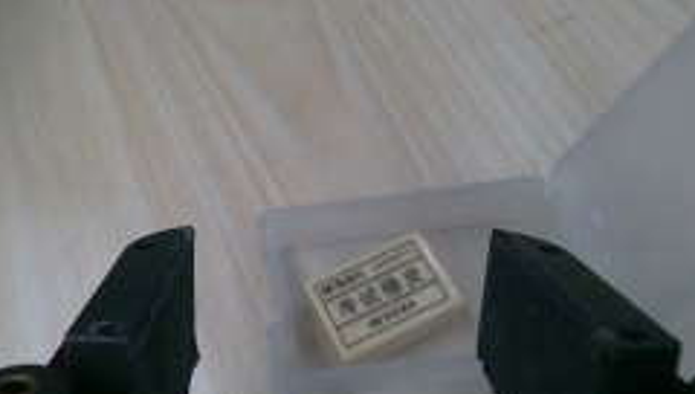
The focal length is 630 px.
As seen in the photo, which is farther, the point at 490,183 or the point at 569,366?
the point at 490,183

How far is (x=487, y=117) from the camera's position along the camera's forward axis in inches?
7.70

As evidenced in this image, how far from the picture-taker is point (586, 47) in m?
0.208

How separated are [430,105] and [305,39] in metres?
0.049

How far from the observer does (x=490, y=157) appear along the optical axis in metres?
0.188

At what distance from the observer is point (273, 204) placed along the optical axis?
181mm

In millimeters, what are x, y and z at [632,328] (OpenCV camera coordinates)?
(31, 15, 72)

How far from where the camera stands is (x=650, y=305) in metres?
0.133

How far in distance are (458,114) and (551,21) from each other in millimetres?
49

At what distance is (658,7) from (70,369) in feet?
0.703

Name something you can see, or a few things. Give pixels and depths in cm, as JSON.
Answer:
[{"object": "case", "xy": [288, 230], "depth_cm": 17.3}, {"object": "small cream eraser", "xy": [383, 296], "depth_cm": 15.1}]

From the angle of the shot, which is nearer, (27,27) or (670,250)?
(670,250)

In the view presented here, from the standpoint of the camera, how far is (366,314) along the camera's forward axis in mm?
150

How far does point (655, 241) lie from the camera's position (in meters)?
0.131

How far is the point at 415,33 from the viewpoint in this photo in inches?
8.41

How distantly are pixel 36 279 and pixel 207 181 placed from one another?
0.185 ft

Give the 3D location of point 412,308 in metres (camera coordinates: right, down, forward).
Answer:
(0.015, 0.026, 0.150)

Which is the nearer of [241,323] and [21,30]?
[241,323]
